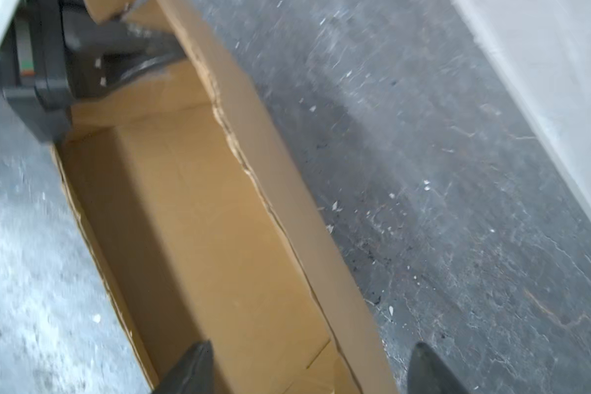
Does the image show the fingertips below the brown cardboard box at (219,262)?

Yes.

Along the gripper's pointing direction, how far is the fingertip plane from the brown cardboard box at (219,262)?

About 0.176 metres.

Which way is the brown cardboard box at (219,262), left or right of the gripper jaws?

Left.

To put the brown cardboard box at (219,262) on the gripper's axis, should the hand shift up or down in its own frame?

Down.

